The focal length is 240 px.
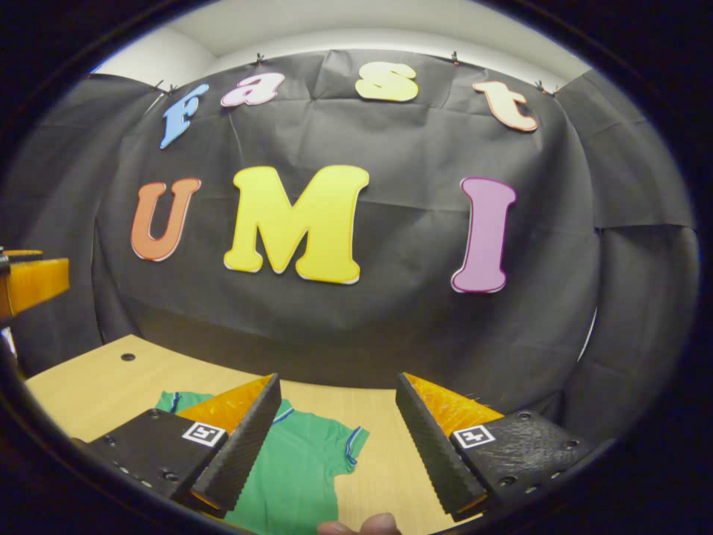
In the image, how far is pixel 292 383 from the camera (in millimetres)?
576

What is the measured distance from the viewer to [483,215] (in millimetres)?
507

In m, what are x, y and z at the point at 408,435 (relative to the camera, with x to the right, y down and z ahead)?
(0.126, 0.424, 0.394)

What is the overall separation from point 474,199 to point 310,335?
21.53 inches

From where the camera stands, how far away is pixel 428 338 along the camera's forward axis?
0.550 meters

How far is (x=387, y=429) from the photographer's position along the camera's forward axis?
16.38 inches

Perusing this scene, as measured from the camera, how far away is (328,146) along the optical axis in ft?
1.791

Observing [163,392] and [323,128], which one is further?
[323,128]

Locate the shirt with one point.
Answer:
(296, 468)

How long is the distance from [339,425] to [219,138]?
0.963 metres

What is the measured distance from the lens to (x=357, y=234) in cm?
52.9

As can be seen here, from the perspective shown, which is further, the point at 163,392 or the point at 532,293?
the point at 532,293

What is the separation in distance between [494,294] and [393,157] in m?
0.470

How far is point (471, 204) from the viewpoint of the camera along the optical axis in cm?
50.2

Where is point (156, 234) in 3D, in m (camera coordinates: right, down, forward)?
(-0.615, -0.124, 0.531)

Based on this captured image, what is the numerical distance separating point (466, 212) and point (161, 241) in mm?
850

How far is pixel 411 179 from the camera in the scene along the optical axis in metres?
0.534
